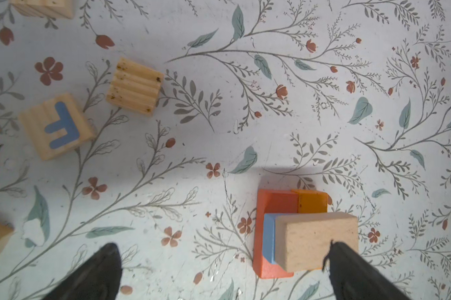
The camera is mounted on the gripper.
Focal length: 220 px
If the wrist turned the camera away from the plain natural-wood cube at <135, 84>, would it be turning right or left?
Answer: Right
If this photo were mirrored side-to-side, on which side of centre would the plain rectangular wood block at <306, 233> be: right or left?
Answer: Left
Is pulling the plain rectangular wood block at <306, 233> to the left in the photo a way to move it away from the plain natural-wood cube at <135, 84>?
Answer: No
